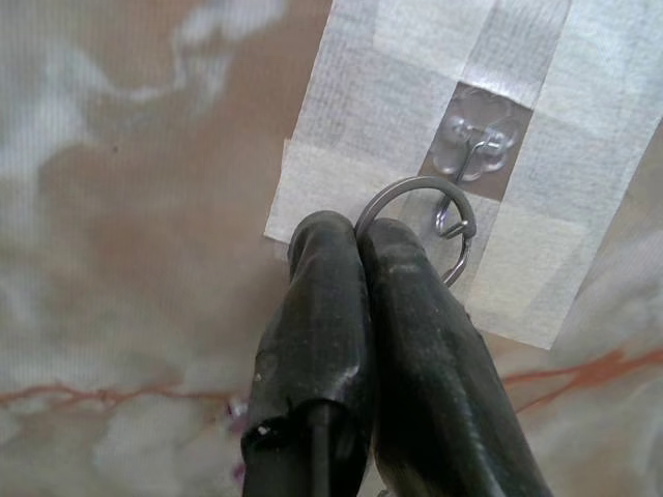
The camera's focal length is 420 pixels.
Q: What's the camera's distance to the spot at pixel <256, 254>? Tell me briefly.
A: Approximately 4.7 in.
Q: What's the camera's distance to the spot at pixel <489, 67>? Tell me briefly.
A: Approximately 3.9 in.
Q: What's the camera's distance to the spot at pixel <498, 235>? Tell me briefly.
A: Approximately 4.7 in.
Q: What's the camera's distance to the spot at pixel <498, 130>? Tell me briefly.
A: Approximately 4.2 in.
Q: What's the camera's distance to the spot at pixel <244, 333>? Tell me briefly.
A: Approximately 5.2 in.
Q: What's the camera's distance to the spot at pixel <50, 295>? Tell me briefly.
A: Approximately 4.9 in.
Q: Estimate the camera's range to the spot at pixel <402, 146>. Tell me briefly.
A: Estimated at 4.2 in.
Q: How far does the spot at pixel <402, 146> sit from the spot at pixel <498, 235>? Tell me briefly.
A: It's about 1.5 in.
